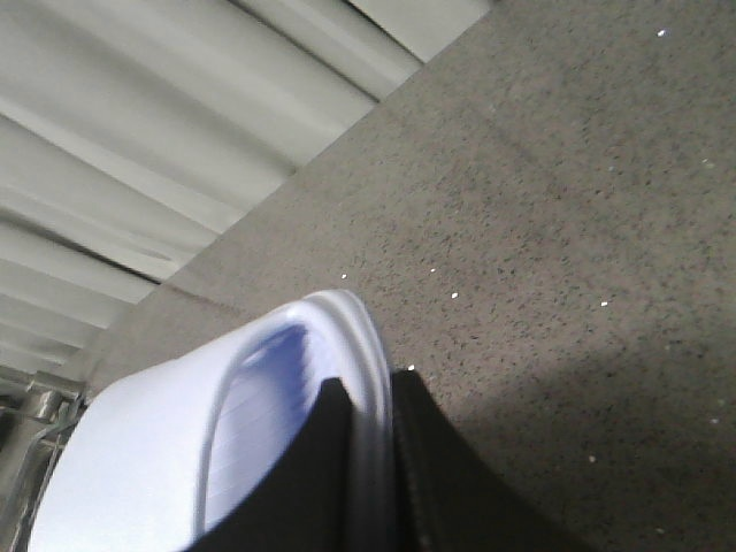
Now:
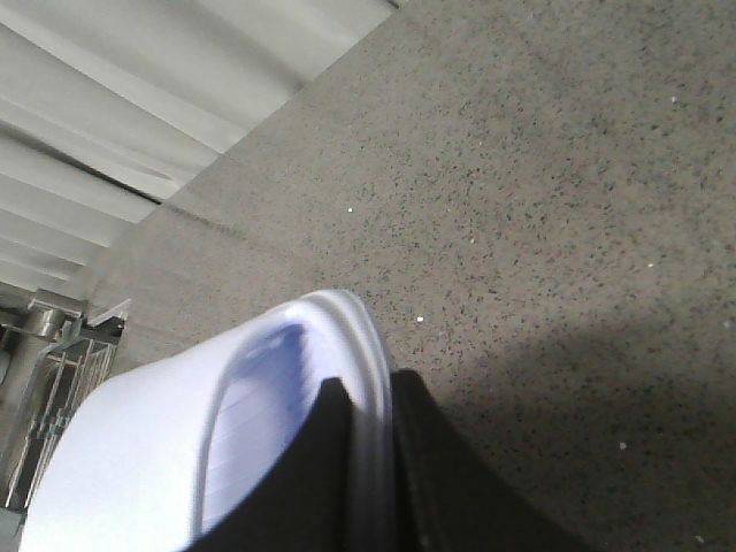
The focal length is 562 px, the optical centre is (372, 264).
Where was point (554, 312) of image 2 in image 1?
[528, 350]
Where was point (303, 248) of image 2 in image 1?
hidden
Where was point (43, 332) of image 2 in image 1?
[40, 414]
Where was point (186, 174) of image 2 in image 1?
[186, 254]
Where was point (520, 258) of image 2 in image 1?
[496, 306]
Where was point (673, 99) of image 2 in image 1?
[611, 168]
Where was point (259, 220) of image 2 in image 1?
[258, 291]
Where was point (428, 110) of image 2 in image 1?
[410, 186]
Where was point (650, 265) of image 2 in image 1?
[603, 304]
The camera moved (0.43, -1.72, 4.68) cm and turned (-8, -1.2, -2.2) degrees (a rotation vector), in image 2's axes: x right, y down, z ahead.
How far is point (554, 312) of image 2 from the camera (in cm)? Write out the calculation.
In image 1: (528, 350)
Lens distortion: small
With the camera's turn undone = (528, 350) rotated by (8, 1.2, 2.2) degrees = (537, 277)
Shift in y = 277 − 312 = -35 px
Pixels from centre = 277 − 264 = 13 px
Depth = (focal length × move down − pixels from centre × move ahead) / shift = (562 × (-1.72) − 13 × 4.68) / (-35) = (-966.64 − 60.84) / (-35) = -1027.48 / (-35) = 29.4 cm
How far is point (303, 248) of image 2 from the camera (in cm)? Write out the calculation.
In image 1: hidden, so can't triangulate
Depth by eye ≈ 54.0 cm
